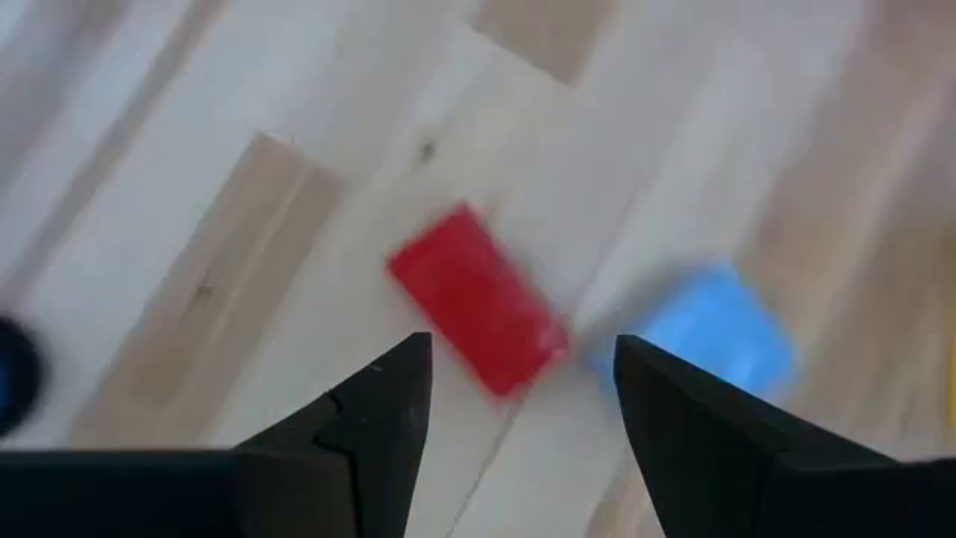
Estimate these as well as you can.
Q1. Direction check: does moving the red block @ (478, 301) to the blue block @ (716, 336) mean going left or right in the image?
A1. Right.

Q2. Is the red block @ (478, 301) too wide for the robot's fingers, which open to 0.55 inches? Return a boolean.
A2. True

